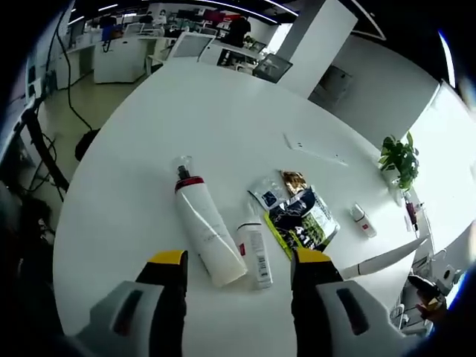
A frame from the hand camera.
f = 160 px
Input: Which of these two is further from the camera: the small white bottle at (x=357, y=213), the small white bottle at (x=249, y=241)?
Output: The small white bottle at (x=357, y=213).
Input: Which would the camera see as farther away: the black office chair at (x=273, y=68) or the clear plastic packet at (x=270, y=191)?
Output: The black office chair.
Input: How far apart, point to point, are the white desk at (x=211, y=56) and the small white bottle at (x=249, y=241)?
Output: 2197 millimetres.
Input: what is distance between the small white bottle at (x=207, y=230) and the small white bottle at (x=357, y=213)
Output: 368 millimetres.
